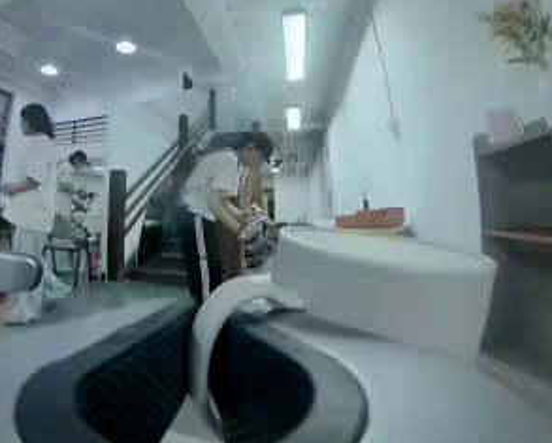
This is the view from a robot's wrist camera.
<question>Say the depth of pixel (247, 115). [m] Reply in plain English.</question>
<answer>Pixel (247, 115) has a depth from the camera of 4.310m.</answer>
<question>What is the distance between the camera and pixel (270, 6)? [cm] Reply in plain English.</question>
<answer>From the lens, pixel (270, 6) is about 220.5cm away.</answer>
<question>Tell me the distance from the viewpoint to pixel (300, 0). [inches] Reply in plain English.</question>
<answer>In this image, the depth of pixel (300, 0) is roughly 85.1in.</answer>
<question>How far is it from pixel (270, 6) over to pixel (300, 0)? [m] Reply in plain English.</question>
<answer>As the crow flies, pixel (270, 6) to pixel (300, 0) is 0.291m.</answer>
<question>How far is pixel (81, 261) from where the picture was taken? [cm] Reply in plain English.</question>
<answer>From where the picture was taken, pixel (81, 261) is about 312.3cm away.</answer>
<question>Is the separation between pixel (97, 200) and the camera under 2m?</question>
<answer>No</answer>
